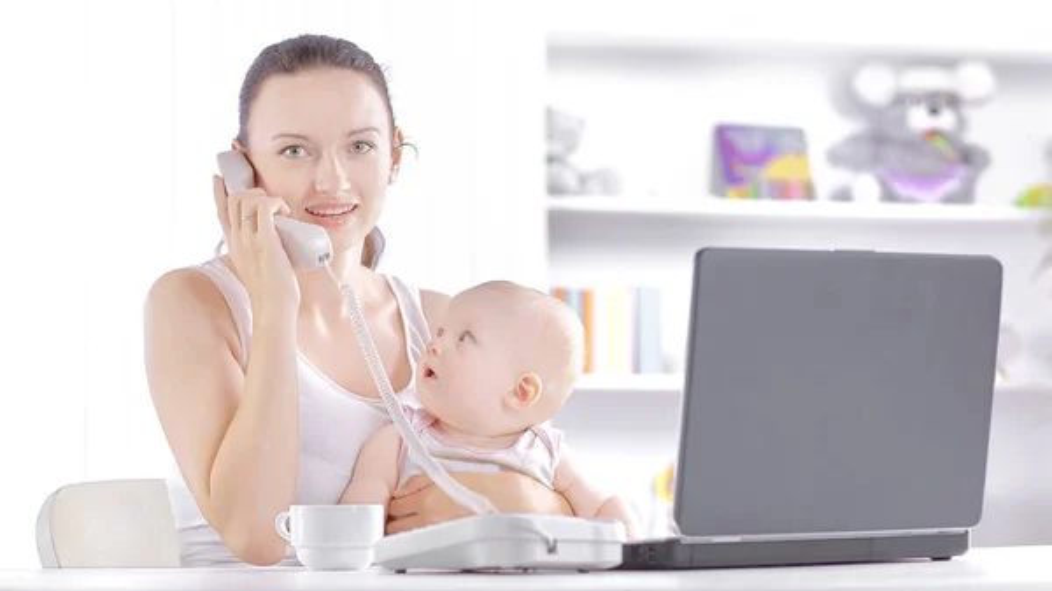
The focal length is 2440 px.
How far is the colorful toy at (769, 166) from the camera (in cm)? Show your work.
Edges: (712, 161), (809, 161)
True span ≈ 22.7 cm
Span in the image = 809 - 712 = 97 px
Depth = focal length * true span / span in the image = 2440 * 22.7 / 97 = 571.0 cm
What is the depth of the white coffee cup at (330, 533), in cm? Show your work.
Edges: (276, 529), (384, 529)
True span ≈ 10.1 cm
Span in the image = 384 - 276 = 108 px
Depth = focal length * true span / span in the image = 2440 * 10.1 / 108 = 228.2 cm
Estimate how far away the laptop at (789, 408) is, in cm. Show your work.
Edges: (622, 568), (1001, 267)
True span ≈ 44.1 cm
Span in the image = sqrt((1001 - 622)^2 + (568 - 267)^2) = 484 px
Depth = focal length * true span / span in the image = 2440 * 44.1 / 484 = 222.3 cm
